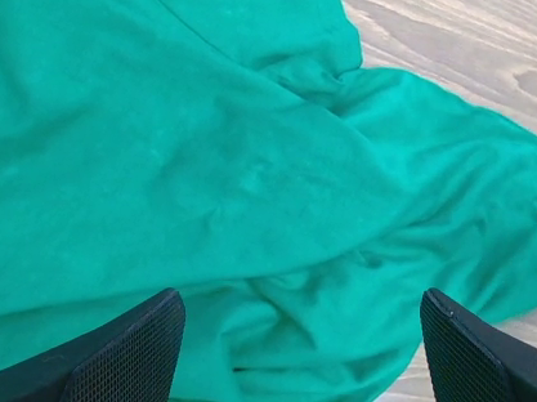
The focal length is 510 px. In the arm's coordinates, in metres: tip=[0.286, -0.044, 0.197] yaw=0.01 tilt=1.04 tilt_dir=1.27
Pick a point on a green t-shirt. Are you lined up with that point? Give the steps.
Green t-shirt: at (146, 112)
Where the gripper would land if lowered vertically: (176, 282)
Offset right in the picture ~ -0.019 m
Offset up in the picture ~ 0.105 m
Picture right, in the arm's axes = (cos(yaw), sin(yaw)) = (cos(0.01), sin(0.01)) = (1.000, 0.010)
Picture up, in the arm's axes = (-sin(yaw), cos(yaw)) = (-0.010, 1.000)
Move = offset right * picture right + offset up * picture up = -0.019 * (1.000, 0.010) + 0.105 * (-0.010, 1.000) = (-0.020, 0.105) m
Goal = tip + move = (0.286, -0.044) + (-0.020, 0.105) = (0.266, 0.061) m
Length of the move = sqrt((-0.020)**2 + 0.105**2) = 0.107 m
Lined up (within 0.02 m)? 0.107 >= 0.02, so no
